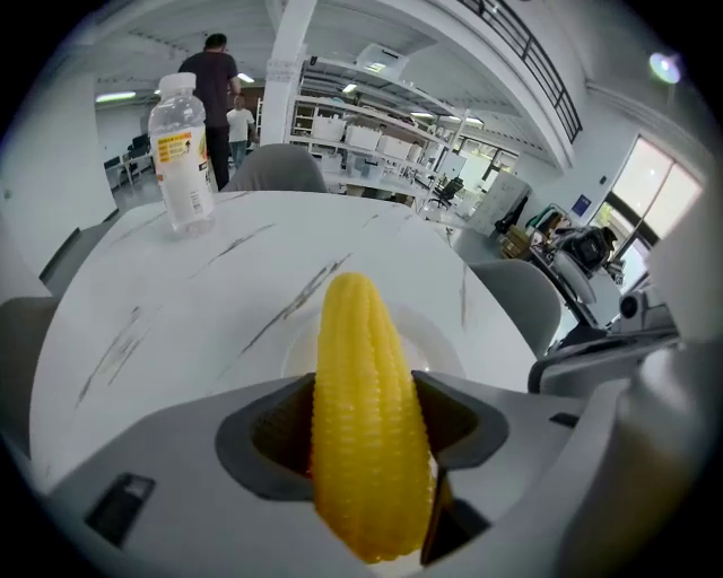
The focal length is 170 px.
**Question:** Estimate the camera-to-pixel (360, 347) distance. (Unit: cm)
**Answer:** 9.2 centimetres

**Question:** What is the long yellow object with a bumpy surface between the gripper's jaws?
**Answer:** A corn cob

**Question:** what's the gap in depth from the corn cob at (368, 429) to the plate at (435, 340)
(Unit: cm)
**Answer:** 10.1 centimetres

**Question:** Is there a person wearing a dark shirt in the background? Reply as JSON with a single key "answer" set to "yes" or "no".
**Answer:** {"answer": "yes"}

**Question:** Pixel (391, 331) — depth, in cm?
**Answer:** 10.5 centimetres

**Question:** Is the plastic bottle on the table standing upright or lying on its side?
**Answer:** The bottle is standing upright.

